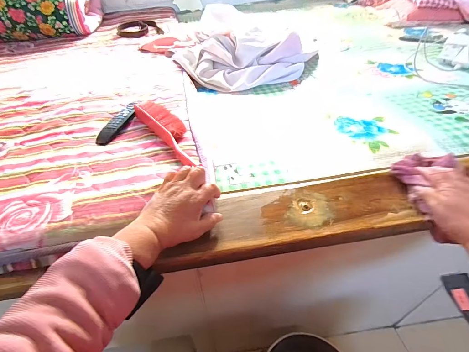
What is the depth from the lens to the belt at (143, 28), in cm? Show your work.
Edge pixels: (116, 33), (161, 28)
True size across the view ≈ 24.3 cm
Size in pixels = √((161 - 116)² + (33 - 28)²) = 45 px
Focal length ≈ 260 px
Depth = focal length × true size / size in pixels = 260 × 24.3 / 45 = 140.4 cm
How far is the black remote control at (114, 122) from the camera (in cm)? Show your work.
Edge pixels: (95, 142), (135, 102)
True size across the view ≈ 14.6 cm
Size in pixels = √((135 - 95)² + (142 - 102)²) = 57 px
Depth = focal length × true size / size in pixels = 260 × 14.6 / 57 = 66.6 cm
